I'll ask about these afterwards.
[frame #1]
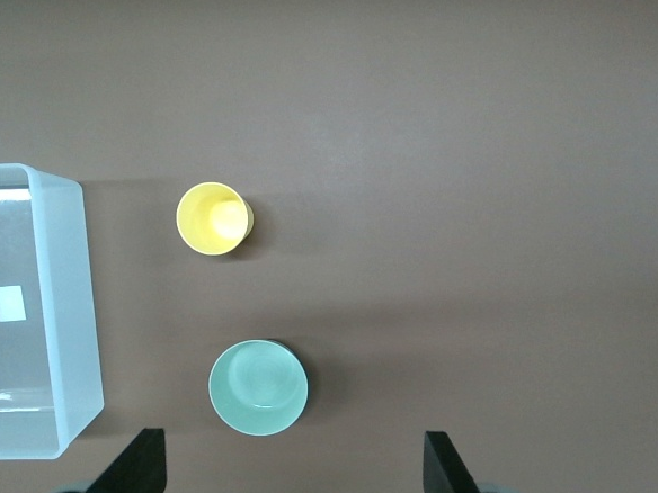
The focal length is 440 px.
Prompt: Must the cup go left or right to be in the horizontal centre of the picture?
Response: right

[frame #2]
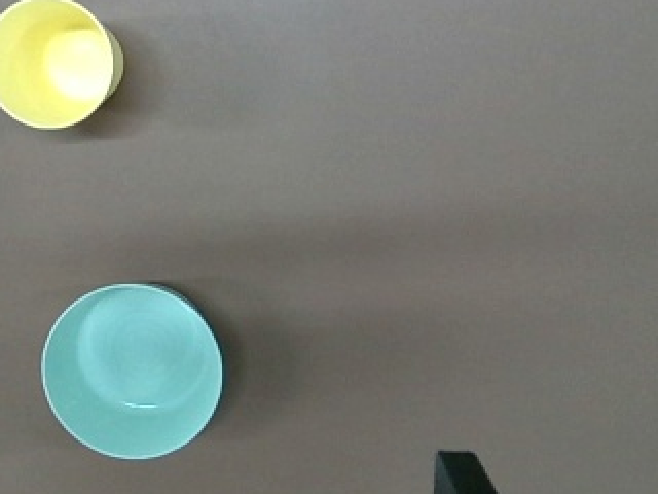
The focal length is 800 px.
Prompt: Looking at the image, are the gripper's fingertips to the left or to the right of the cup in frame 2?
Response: right

